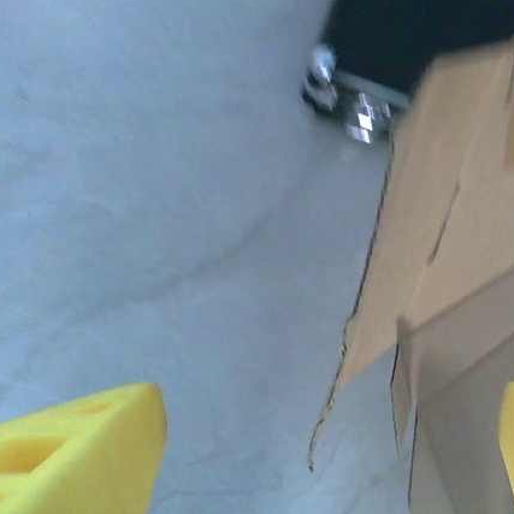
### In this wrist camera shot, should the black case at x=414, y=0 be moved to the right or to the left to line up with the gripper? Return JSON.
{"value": "left"}

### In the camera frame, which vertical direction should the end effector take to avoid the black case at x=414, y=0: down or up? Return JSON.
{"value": "down"}

